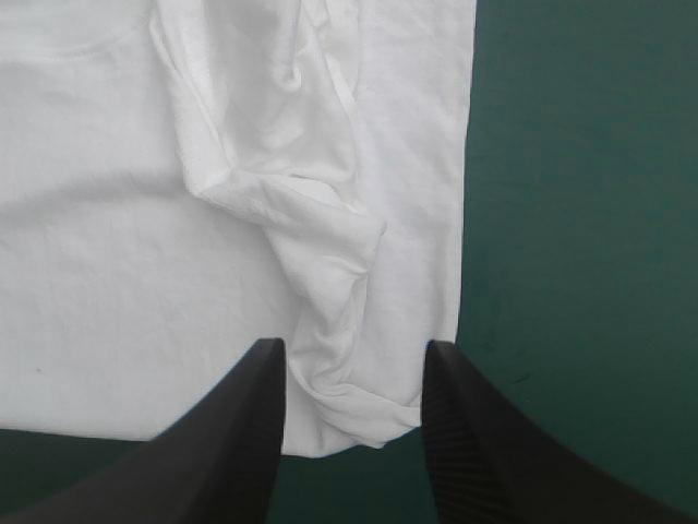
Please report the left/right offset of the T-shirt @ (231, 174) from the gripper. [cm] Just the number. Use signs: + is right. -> -5.5
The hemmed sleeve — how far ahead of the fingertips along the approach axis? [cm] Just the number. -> 14.1
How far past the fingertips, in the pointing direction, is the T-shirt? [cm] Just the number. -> 13.8
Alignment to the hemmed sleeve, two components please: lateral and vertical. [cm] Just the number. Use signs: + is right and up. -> -3.8, 5.7
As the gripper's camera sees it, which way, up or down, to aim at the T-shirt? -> up
